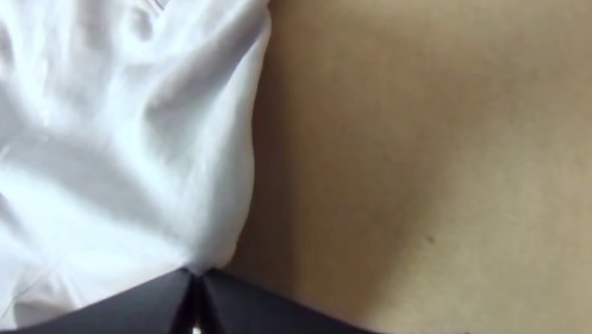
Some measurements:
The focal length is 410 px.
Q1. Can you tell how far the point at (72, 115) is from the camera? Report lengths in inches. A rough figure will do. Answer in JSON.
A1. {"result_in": 8}

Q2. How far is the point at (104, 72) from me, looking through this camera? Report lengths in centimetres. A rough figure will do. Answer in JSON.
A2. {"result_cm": 20}

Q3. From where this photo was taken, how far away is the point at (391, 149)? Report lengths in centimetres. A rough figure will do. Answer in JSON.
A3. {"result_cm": 18}

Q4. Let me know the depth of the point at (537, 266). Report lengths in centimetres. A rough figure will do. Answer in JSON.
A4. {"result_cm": 16}

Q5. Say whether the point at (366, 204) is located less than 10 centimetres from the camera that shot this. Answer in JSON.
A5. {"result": false}

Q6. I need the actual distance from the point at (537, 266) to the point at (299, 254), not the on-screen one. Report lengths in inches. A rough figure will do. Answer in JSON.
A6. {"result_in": 5}

